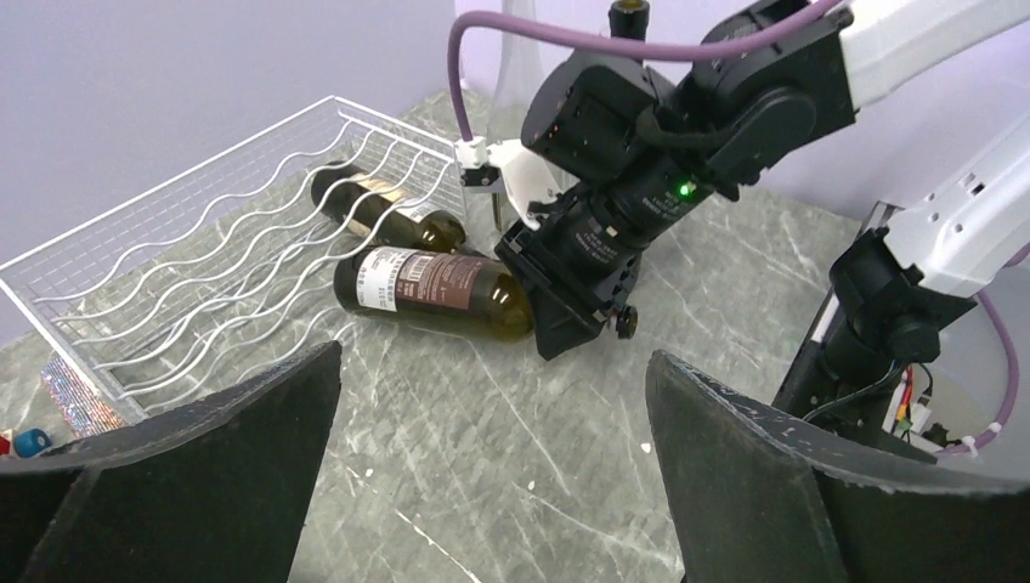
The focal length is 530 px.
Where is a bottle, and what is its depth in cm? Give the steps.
Location: (452, 294)
Opposite edges: (430, 328), (439, 254)
Apparent span = √((439 - 430)² + (328 - 254)²) = 75 px
Real span ≈ 6.8 cm
Depth = focal length × real span / apparent span = 530 × 6.8 / 75 = 48.1 cm
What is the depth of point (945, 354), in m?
0.509
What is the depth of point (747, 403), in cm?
10.5
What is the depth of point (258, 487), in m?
0.099
